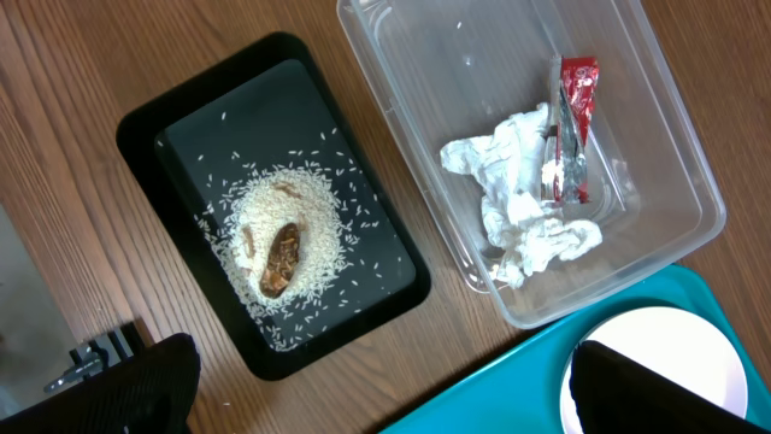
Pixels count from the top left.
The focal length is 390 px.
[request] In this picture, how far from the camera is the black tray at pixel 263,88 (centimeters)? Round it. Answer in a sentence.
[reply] The range from the camera to the black tray at pixel 263,88 is 37 cm.
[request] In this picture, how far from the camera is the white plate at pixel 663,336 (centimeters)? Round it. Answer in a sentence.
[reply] The range from the camera to the white plate at pixel 663,336 is 40 cm.
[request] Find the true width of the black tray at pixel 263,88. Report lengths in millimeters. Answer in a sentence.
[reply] The black tray at pixel 263,88 is approximately 192 mm in width.
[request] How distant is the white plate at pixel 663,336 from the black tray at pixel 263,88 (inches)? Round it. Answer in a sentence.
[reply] The black tray at pixel 263,88 and the white plate at pixel 663,336 are 18 in apart.
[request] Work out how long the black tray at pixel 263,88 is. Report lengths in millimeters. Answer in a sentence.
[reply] Physically, the black tray at pixel 263,88 is about 282 mm in length.
